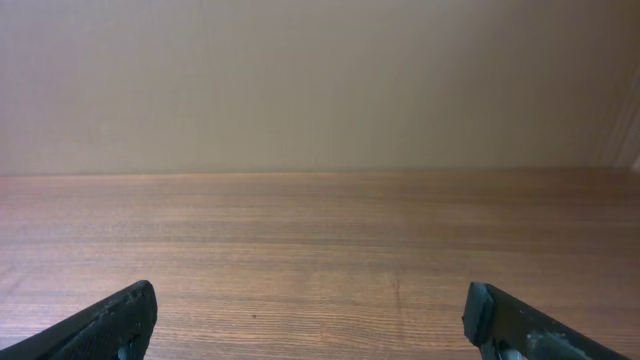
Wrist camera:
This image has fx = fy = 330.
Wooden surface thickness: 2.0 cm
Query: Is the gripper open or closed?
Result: Open
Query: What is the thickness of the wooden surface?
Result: 2.0 cm
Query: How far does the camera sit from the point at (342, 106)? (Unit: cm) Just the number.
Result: 59.1
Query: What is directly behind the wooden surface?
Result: A plain pale wall or panel
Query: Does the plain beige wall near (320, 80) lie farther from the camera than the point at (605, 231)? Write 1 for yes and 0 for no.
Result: 1
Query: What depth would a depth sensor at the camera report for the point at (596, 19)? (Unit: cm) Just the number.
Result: 50.7
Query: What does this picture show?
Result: A brown wood-grain surface in front of a plain pale backdrop, with two black gripper fingers at the bottom corners.
